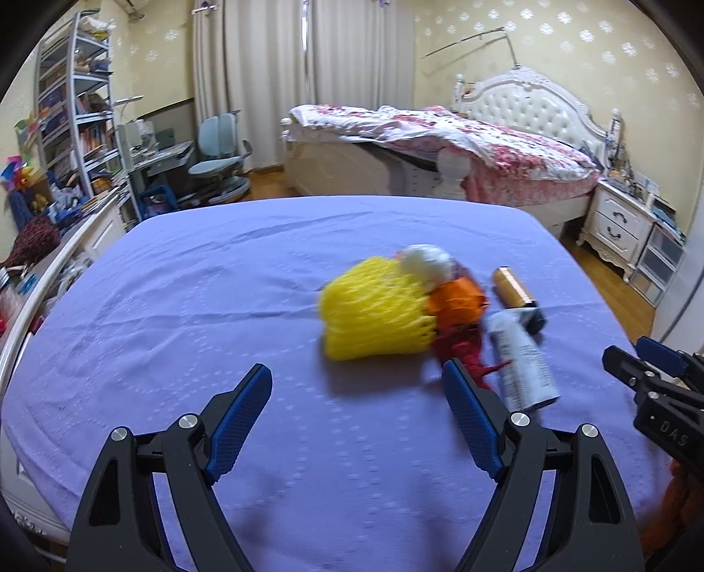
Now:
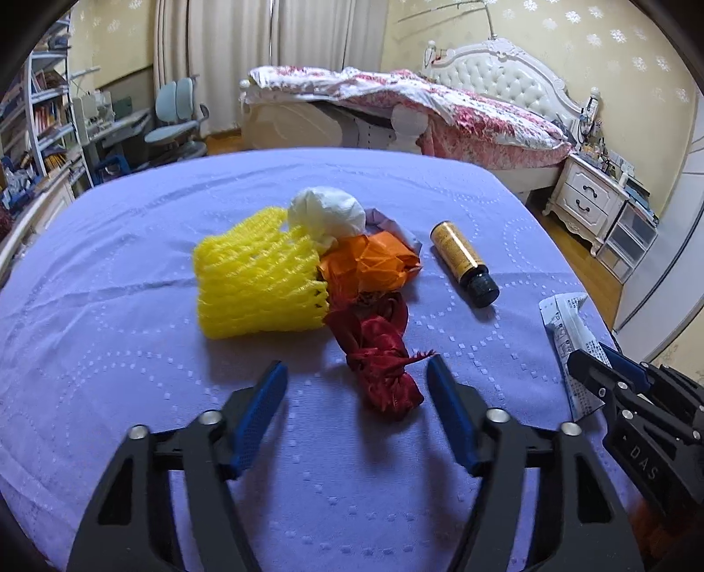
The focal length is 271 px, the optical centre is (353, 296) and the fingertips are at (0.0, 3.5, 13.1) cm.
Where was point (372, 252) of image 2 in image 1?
[459, 294]
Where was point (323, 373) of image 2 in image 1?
[423, 386]
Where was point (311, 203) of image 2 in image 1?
[417, 258]
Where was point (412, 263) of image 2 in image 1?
[483, 302]
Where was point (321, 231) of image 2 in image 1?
[425, 278]
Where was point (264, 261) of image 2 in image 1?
[388, 301]
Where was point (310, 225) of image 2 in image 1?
[416, 274]
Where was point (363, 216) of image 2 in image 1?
[452, 267]
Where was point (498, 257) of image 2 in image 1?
[543, 293]
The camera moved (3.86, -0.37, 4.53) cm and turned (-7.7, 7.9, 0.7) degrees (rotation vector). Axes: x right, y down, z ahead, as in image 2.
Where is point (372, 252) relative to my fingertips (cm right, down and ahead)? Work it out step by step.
In image 1: (459, 294)
Lens distortion: too large to triangulate
Depth: about 13.8 cm
Right of the camera = (x - centre x) * depth / focal length = (372 - 353) * 13.8 / 271 = 1.0 cm
Down from the camera = (y - centre y) * depth / focal length = (252 - 296) * 13.8 / 271 = -2.2 cm
From the fingertips = (right, down, depth) - fingertips = (1.0, -2.2, 13.8) - (0.0, 3.5, 13.1) = (1.0, -5.7, 0.7) cm
Would closing now pinch that exact spot? no
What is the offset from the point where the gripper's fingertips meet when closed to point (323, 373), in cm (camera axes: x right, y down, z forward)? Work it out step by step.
In image 1: (423, 386)
Lens distortion: too large to triangulate
Depth: about 13.4 cm
Right of the camera: about -1.6 cm
Down from the camera: about 4.0 cm
From the fingertips = (right, down, depth) - fingertips = (-1.6, 4.0, 13.4) - (0.0, 3.5, 13.1) = (-1.6, 0.5, 0.3) cm
Would closing now pinch that exact spot? yes
